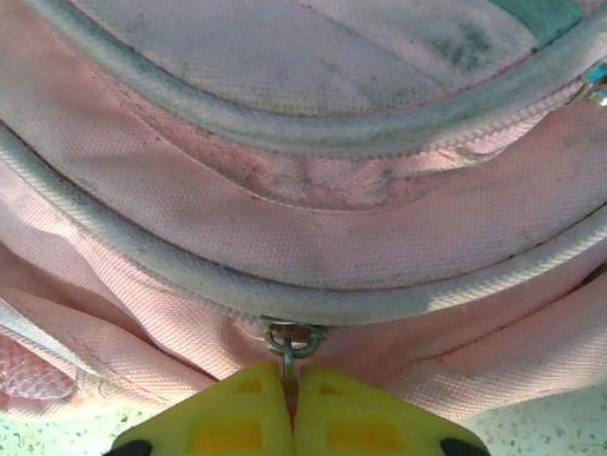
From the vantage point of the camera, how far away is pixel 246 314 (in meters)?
0.102

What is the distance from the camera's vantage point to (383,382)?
4.60 inches

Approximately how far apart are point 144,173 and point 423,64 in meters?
0.064

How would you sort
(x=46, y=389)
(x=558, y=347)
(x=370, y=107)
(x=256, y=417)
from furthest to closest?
(x=46, y=389) → (x=558, y=347) → (x=370, y=107) → (x=256, y=417)

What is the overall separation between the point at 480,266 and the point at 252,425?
0.188 ft

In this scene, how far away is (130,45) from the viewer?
0.095 m

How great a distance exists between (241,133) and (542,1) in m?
0.070

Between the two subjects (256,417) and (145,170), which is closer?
(256,417)

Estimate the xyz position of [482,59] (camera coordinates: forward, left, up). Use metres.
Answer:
(0.094, -0.036, 0.034)

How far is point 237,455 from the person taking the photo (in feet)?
0.198

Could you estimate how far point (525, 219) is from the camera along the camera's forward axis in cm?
10.2

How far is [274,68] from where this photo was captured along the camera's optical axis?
9.4 cm

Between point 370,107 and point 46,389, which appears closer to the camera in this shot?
point 370,107

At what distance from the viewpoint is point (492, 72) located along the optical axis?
93 mm

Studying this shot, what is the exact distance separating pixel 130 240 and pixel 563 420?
15.9 cm

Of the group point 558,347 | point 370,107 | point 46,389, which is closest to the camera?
point 370,107

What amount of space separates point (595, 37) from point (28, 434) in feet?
0.758

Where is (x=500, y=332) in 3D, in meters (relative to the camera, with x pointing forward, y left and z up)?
(0.117, -0.049, -0.026)

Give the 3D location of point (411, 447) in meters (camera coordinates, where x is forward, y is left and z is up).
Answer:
(0.062, -0.014, -0.029)

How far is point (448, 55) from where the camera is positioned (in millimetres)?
95

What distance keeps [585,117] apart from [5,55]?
137 mm

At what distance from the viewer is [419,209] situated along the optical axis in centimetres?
10.3

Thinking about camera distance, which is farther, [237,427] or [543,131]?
[543,131]
